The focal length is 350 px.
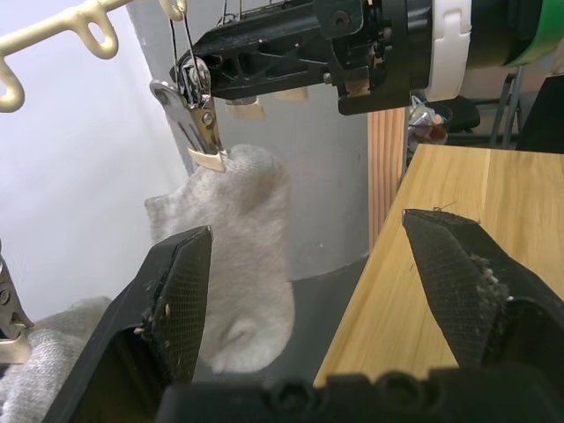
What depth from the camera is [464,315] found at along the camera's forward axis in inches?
2.96

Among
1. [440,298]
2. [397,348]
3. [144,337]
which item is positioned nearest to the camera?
[144,337]

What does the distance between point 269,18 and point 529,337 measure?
0.13 metres

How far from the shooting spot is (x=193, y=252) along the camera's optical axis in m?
0.09

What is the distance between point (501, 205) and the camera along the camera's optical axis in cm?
46.6

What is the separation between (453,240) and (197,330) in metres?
0.07

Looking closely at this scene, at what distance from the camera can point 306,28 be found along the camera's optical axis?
0.13 meters

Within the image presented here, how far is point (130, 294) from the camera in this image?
0.07m

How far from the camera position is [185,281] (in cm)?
8.2

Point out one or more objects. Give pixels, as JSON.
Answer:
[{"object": "light grey sock", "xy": [242, 256]}, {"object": "clip", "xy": [196, 115]}]

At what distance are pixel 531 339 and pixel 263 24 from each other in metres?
0.13

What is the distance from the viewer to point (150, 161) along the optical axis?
2.894ft

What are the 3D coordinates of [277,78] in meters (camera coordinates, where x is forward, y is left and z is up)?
(0.141, 0.004, 0.052)

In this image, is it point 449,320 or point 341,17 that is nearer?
point 449,320

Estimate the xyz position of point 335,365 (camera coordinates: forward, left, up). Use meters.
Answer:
(0.328, -0.046, -0.147)

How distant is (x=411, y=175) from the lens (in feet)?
1.92

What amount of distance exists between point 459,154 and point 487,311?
1.981 ft

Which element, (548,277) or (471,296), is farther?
(548,277)
